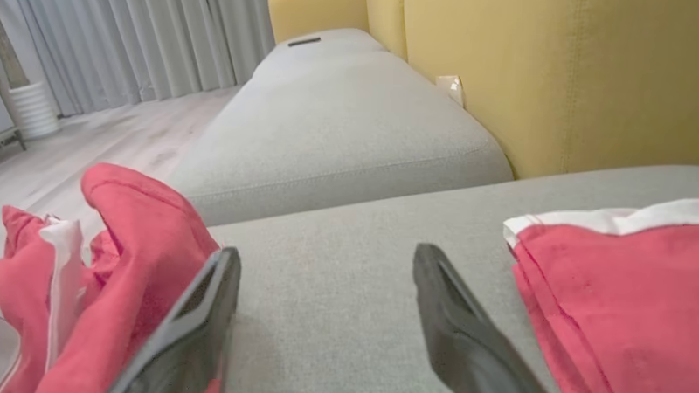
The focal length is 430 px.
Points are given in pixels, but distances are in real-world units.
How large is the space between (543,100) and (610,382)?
18.67 inches

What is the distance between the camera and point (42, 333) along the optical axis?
6.83 inches

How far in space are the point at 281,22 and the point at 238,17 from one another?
88.6 centimetres

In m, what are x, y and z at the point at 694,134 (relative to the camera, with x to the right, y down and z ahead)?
(0.427, -0.076, 0.559)

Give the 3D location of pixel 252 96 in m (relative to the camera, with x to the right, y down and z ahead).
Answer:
(-0.249, -0.253, 1.100)

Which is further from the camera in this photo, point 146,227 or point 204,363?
point 146,227

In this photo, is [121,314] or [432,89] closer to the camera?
[121,314]

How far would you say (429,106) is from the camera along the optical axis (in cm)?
80.6

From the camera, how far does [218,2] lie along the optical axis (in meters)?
3.421

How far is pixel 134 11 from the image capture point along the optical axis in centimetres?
339.7

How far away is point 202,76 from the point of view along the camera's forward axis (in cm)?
362.6

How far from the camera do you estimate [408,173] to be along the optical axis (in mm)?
631

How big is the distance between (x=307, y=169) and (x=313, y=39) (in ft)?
5.105

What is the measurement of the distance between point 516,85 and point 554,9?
0.414 feet

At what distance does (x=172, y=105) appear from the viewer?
10.673 feet

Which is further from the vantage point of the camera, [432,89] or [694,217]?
[432,89]

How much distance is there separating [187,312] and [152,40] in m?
3.976

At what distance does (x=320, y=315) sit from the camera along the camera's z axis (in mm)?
269

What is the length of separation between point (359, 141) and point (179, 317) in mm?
608

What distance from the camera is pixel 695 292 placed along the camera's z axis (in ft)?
0.669

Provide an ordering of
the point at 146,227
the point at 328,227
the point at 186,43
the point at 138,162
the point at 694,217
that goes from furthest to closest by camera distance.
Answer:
the point at 186,43
the point at 138,162
the point at 328,227
the point at 694,217
the point at 146,227

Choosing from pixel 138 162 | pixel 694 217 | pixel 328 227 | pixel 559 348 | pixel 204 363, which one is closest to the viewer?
pixel 204 363

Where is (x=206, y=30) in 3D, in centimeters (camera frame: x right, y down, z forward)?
(-115.1, -133.6, 347.9)
